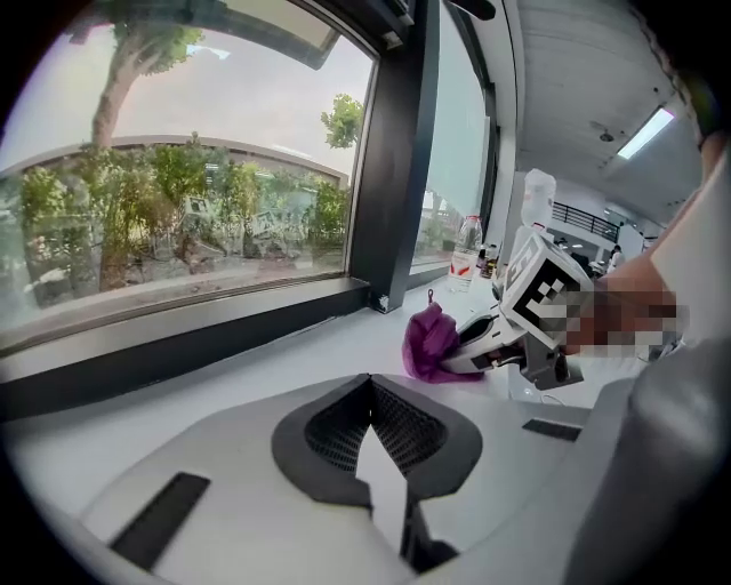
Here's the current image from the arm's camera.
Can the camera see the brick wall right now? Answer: no
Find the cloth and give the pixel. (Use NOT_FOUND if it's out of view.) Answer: <432, 342>
